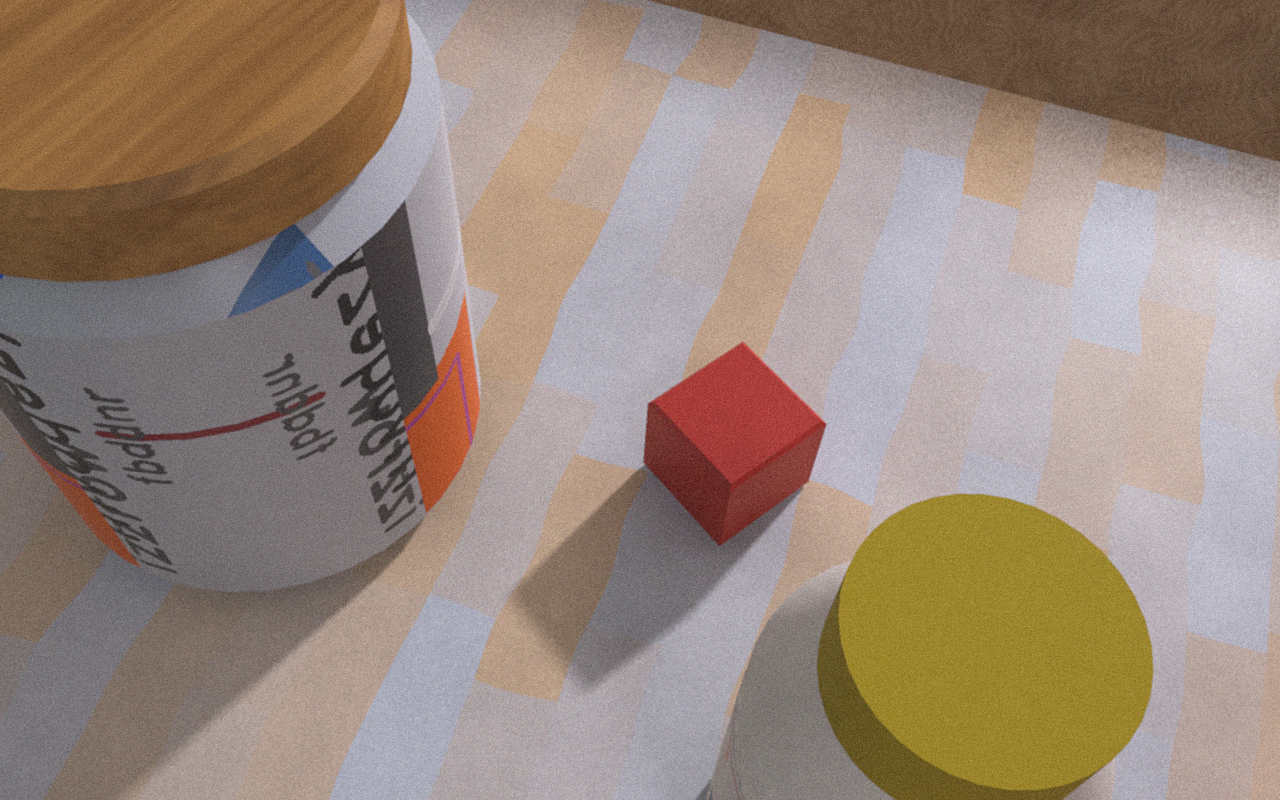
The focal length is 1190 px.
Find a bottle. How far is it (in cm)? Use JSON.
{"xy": [945, 667], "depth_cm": 11.2}
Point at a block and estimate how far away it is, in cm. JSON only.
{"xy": [731, 442], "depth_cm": 20.2}
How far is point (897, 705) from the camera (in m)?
0.11
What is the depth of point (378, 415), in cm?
17.7
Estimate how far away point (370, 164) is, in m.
0.15
